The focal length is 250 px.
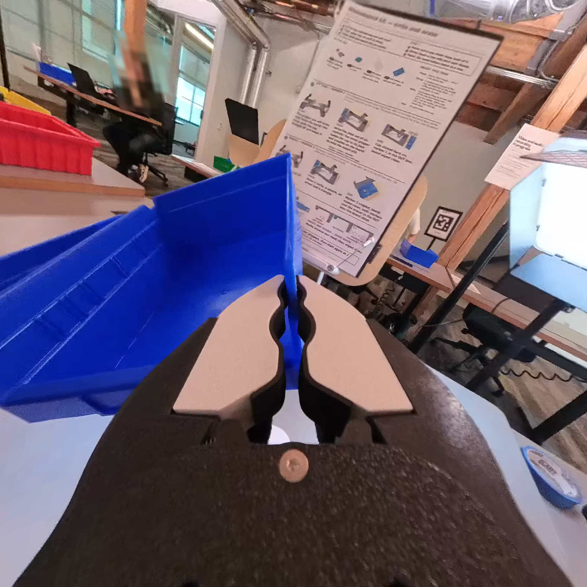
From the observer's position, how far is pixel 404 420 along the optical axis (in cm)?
6.1

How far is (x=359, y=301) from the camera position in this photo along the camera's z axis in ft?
8.190

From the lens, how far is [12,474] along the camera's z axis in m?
0.204

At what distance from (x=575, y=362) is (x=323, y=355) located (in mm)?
2227

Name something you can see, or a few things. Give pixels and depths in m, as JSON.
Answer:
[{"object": "small blue tub", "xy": [552, 479], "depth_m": 0.462}, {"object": "red bin", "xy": [38, 143], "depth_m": 0.641}, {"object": "printed instruction sheet", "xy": [381, 127], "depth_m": 0.445}]

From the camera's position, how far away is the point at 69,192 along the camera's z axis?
2.239 ft

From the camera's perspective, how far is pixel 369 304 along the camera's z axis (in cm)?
253.0

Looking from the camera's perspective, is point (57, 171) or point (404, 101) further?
point (57, 171)

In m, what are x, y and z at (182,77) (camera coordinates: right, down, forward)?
(-2.200, -4.263, 4.861)

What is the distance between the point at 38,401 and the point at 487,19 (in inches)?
142.13

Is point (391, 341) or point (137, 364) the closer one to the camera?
point (391, 341)

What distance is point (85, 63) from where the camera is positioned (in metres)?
4.498

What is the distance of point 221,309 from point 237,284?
0.042 m

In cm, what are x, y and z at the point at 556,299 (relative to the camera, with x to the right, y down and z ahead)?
(58.0, 1.2, 54.2)

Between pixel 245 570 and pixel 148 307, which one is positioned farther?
pixel 148 307

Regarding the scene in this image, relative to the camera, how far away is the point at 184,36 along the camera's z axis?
452.8 cm

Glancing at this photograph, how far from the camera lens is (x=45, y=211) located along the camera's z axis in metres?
0.559

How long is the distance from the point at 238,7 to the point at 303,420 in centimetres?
523.8
